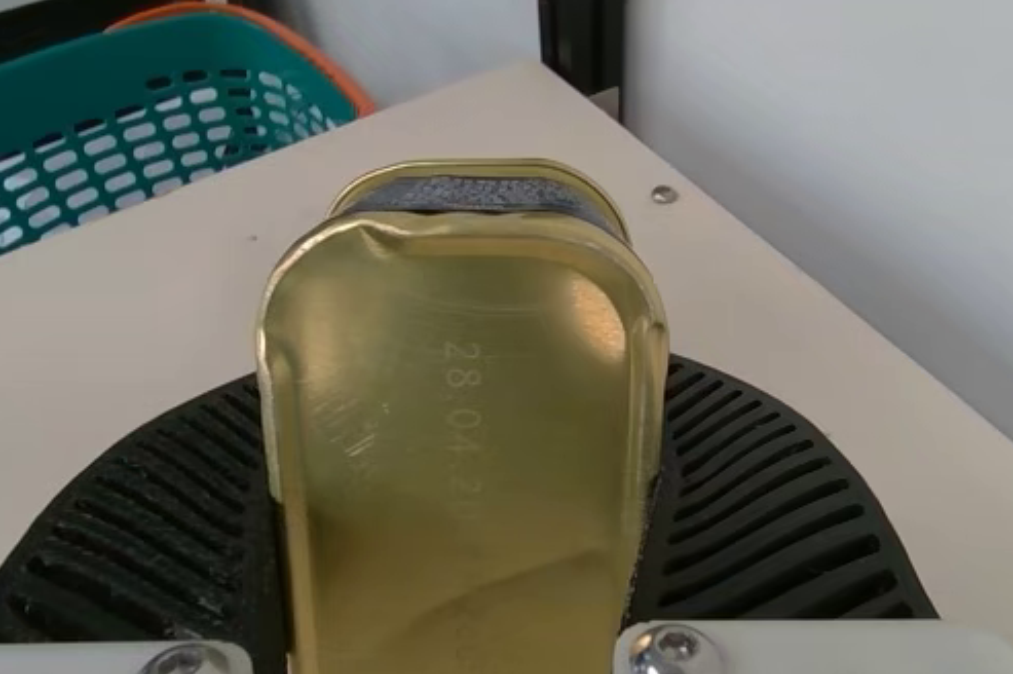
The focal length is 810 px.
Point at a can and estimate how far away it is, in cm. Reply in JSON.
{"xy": [467, 529], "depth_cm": 9.5}
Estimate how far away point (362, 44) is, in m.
0.944
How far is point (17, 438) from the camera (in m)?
0.363
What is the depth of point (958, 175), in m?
0.360
